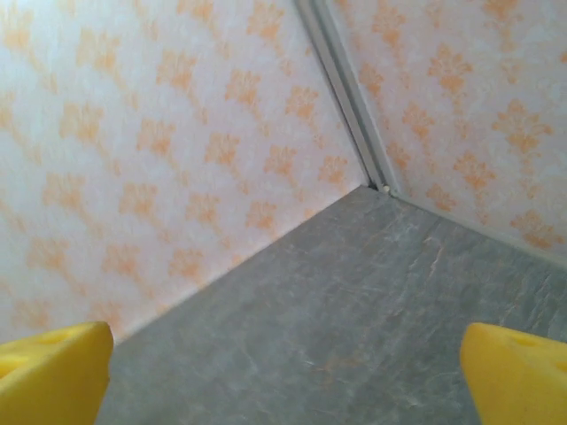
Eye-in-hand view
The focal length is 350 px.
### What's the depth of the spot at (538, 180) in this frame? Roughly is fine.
About 323mm from the camera.

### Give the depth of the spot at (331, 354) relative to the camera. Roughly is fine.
Approximately 324mm.

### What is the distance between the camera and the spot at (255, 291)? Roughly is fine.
Roughly 463mm.

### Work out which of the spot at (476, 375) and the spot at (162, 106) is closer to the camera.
Looks like the spot at (476, 375).

